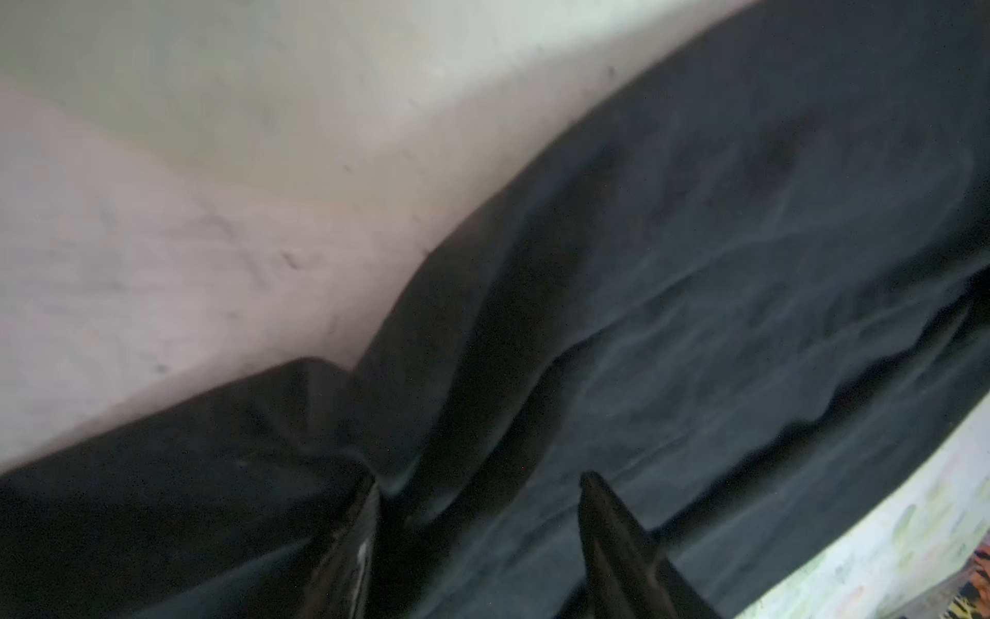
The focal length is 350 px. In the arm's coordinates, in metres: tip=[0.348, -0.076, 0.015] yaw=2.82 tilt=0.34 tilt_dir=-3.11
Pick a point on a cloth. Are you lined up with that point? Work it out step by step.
Cloth: pixel (703, 316)
Going straight down, the gripper lands at: (469, 472)
Error right in the image ~ 0.074 m
Error up in the image ~ 0.037 m
Image right, in the arm's axes = (cos(yaw), sin(yaw)) = (cos(2.82), sin(2.82)) = (-0.949, 0.316)
Image up, in the arm's axes = (-sin(yaw), cos(yaw)) = (-0.316, -0.949)
Move = error right * image right + error up * image up = 0.074 * (-0.949, 0.316) + 0.037 * (-0.316, -0.949) = (-0.082, -0.012) m
Goal = tip + move = (0.348, -0.076) + (-0.082, -0.012) = (0.266, -0.088) m
Length of the move = sqrt((-0.082)**2 + (-0.012)**2) = 0.083 m
Lined up (within 0.02 m)? 0.083 >= 0.02, so no
